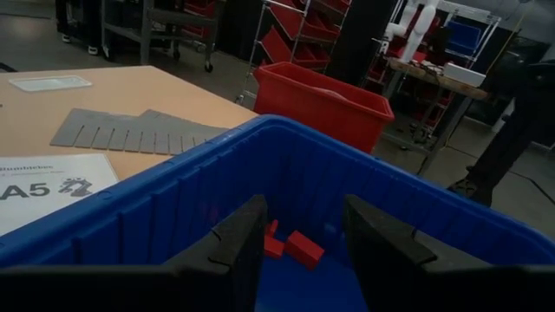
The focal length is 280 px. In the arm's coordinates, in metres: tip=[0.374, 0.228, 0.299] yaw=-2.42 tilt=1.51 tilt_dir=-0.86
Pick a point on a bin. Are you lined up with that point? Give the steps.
Bin: pixel (286, 165)
Spot straight below the gripper: below the picture
Error right in the picture: about 0.035 m
Error up in the picture: about 0.322 m
Picture right, in the arm's axes = (cos(yaw), sin(yaw)) = (cos(-2.42), sin(-2.42)) = (-0.751, -0.661)
Picture up, in the arm's axes = (-sin(yaw), cos(yaw)) = (0.661, -0.751)
Move = error right * picture right + error up * picture up = 0.035 * (-0.751, -0.661) + 0.322 * (0.661, -0.751) = (0.187, -0.265) m
Target = tip + move = (0.374, 0.228) + (0.187, -0.265) = (0.561, -0.037) m
Distance to move = sqrt(0.187^2 + (-0.265)^2) = 0.324 m
Lined up (within 0.02 m)? 0.324 >= 0.02, so no
